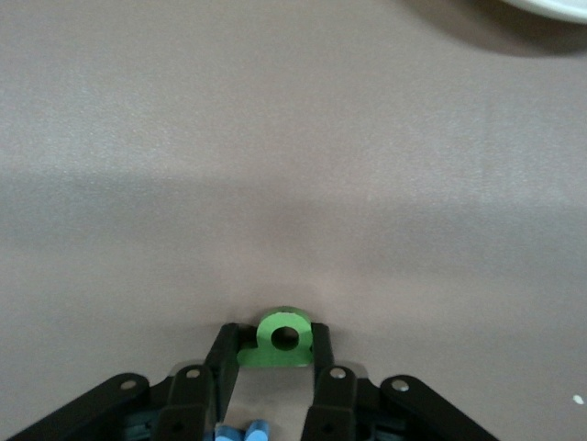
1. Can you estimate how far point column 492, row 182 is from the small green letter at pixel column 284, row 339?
About 0.110 meters.
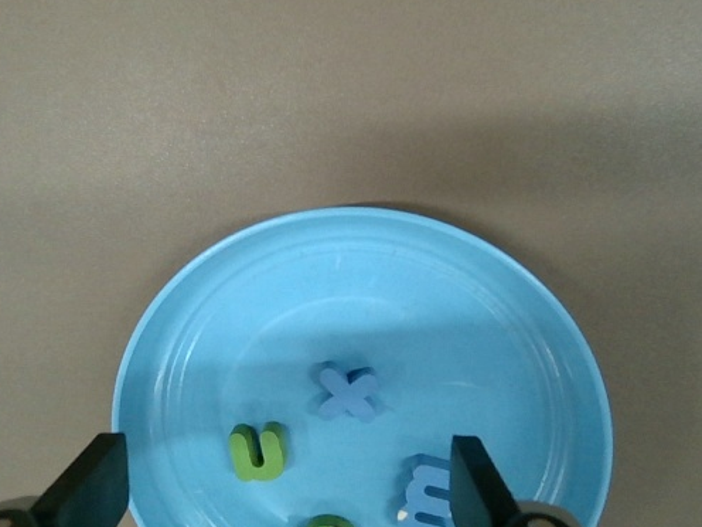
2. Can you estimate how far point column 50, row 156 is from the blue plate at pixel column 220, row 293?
About 0.095 meters.
